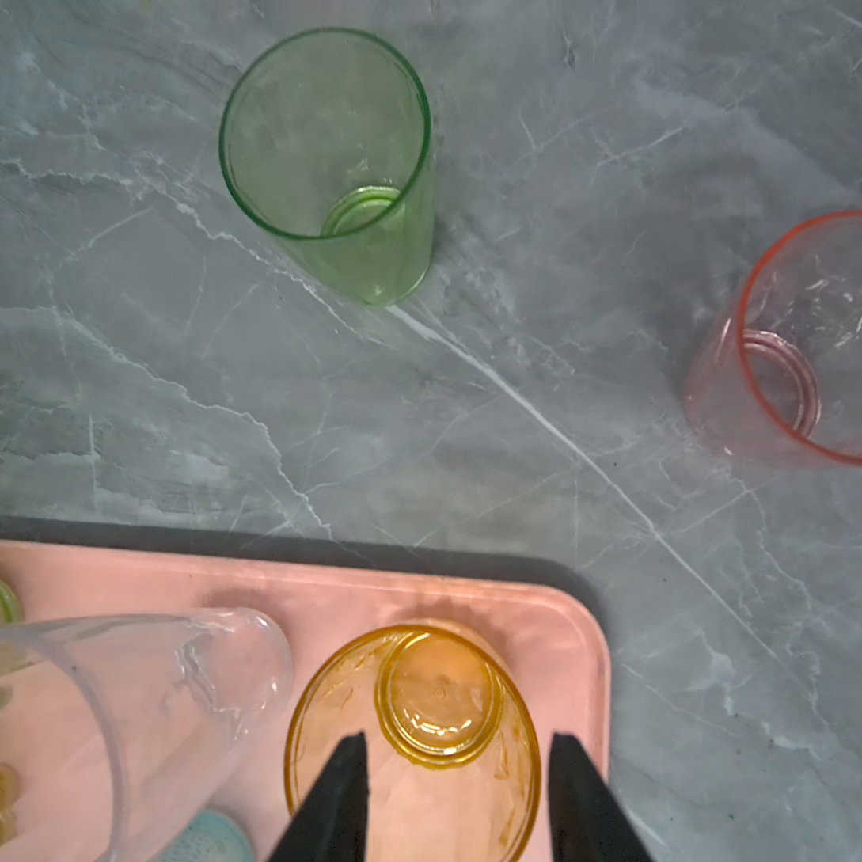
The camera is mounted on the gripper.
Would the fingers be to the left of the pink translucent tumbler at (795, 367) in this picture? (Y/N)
Y
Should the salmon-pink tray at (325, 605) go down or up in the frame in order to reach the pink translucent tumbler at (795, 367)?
up
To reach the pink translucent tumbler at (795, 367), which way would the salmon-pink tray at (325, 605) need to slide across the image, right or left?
right
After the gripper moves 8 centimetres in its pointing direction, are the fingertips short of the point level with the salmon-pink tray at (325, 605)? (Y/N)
Y
